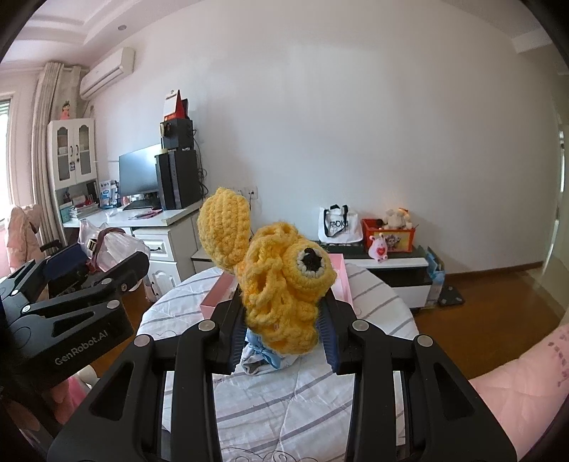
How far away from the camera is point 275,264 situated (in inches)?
3.77

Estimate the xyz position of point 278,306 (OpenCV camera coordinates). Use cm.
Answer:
(-0.2, 3.4, 9.1)

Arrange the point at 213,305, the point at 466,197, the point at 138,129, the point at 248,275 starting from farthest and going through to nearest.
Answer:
the point at 138,129, the point at 466,197, the point at 213,305, the point at 248,275

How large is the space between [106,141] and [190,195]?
4.509 ft

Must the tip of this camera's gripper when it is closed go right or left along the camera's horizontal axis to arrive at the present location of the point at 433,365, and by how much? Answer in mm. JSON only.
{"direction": "right", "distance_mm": 51}

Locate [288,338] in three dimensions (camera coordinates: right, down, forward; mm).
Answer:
(3, 50, 91)

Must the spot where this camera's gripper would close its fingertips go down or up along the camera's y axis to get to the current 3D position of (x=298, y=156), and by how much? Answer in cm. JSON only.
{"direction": "up", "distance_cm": 51.2}

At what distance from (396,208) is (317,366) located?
1.362m

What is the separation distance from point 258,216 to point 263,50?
1238 mm

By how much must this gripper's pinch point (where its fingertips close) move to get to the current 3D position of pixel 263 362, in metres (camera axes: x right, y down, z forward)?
(-0.030, 0.161, 0.152)

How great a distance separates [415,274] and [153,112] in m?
2.287

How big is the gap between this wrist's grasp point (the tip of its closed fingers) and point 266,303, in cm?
3.9

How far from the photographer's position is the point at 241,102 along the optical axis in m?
1.312

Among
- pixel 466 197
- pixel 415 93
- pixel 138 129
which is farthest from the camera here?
pixel 138 129

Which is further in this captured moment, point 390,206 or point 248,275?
point 390,206

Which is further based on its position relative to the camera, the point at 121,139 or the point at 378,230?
the point at 121,139

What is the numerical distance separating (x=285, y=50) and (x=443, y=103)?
1214mm

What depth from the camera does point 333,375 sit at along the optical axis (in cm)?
25.9

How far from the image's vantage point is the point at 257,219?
155.1cm

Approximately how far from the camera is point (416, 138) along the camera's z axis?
120.8cm

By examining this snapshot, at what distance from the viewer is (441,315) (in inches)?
44.11

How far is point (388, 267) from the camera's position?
1126mm

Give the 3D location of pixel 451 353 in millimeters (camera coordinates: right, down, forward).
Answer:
(962, 710, 811)

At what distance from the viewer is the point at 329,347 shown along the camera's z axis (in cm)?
7.8

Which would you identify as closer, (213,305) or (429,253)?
(213,305)

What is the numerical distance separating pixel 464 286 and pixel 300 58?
2.189m

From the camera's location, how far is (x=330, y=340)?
7.8cm
